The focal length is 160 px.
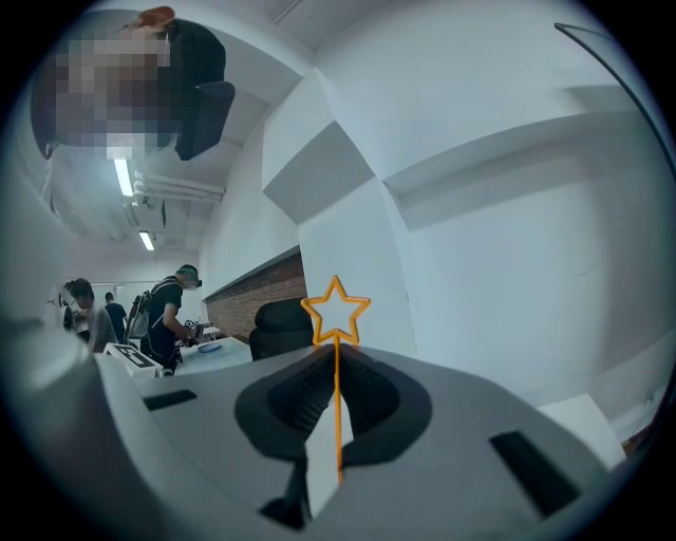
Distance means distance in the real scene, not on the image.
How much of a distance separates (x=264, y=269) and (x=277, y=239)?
1.660ft

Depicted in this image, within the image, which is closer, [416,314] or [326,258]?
[416,314]

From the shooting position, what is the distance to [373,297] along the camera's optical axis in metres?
0.453

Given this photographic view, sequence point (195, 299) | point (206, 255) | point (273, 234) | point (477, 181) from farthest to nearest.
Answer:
point (195, 299) > point (206, 255) > point (273, 234) > point (477, 181)

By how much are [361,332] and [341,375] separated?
0.409m

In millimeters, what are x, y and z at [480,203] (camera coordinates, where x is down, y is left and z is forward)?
(-207, -452, 389)

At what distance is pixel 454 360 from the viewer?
435 mm

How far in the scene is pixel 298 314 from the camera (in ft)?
2.640

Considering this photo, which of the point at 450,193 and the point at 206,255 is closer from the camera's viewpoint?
the point at 450,193

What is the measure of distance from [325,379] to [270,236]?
98.9cm

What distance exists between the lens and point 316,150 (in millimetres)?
418

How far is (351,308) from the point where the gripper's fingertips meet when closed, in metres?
0.406

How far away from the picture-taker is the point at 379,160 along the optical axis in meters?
0.446

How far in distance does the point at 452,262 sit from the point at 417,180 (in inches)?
11.72

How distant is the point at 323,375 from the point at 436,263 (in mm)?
531

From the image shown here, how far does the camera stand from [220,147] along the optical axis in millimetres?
1428

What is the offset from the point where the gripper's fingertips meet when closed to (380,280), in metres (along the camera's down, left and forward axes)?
(-0.018, -0.126, 0.332)

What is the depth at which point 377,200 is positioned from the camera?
43.8 centimetres

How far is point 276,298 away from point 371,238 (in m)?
0.984

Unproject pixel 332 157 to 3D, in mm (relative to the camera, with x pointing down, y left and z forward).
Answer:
(-334, 19, 427)

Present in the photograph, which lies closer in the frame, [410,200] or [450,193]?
[450,193]

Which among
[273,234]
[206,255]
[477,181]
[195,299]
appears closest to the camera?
[477,181]

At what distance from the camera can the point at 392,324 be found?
1.361 feet

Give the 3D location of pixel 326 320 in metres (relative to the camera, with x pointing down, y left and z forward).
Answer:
(0.195, 0.043, 0.575)

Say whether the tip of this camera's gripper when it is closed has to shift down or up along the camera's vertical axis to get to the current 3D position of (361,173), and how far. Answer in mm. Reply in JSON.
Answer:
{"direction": "up", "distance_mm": 343}

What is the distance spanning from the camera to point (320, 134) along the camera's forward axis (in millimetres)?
377

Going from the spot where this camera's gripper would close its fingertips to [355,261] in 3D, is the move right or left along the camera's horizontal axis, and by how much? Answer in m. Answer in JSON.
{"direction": "right", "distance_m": 0.060}
